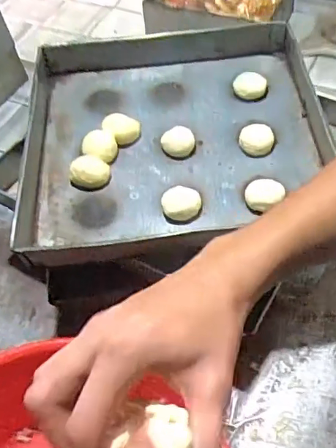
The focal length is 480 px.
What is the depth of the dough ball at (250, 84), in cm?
82.8
